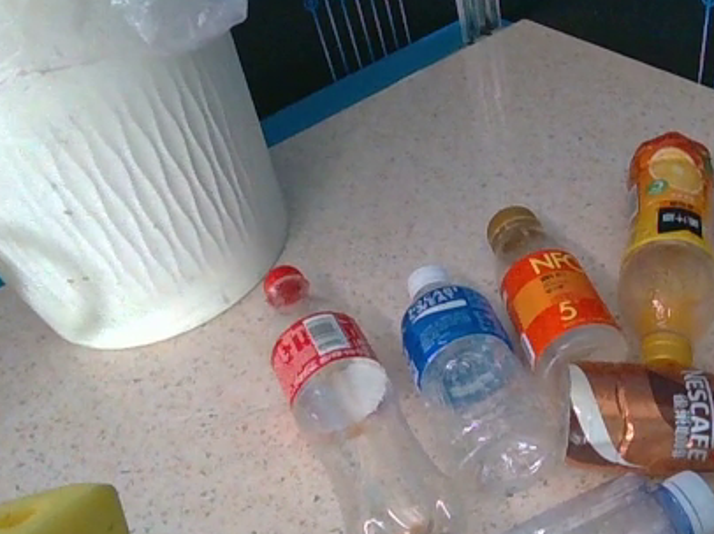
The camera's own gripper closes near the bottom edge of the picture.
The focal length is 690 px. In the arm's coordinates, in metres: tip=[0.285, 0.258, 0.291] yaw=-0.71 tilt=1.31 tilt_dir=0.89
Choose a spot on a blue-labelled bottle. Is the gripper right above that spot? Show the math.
Blue-labelled bottle: pixel (500, 431)
Going straight down, the gripper lands: below the picture
Offset right in the picture ≈ -0.009 m
Offset up in the picture ≈ 0.175 m
Picture right, in the arm's axes = (cos(yaw), sin(yaw)) = (cos(-0.71), sin(-0.71)) = (0.758, -0.652)
Picture up, in the arm's axes = (-sin(yaw), cos(yaw)) = (0.652, 0.758)
Move = offset right * picture right + offset up * picture up = -0.009 * (0.758, -0.652) + 0.175 * (0.652, 0.758) = (0.107, 0.139) m
Target = tip + move = (0.285, 0.258) + (0.107, 0.139) = (0.392, 0.397) m
Distance to move = sqrt(0.107^2 + 0.139^2) = 0.175 m
Lined up (within 0.02 m)? 0.175 >= 0.02, so no
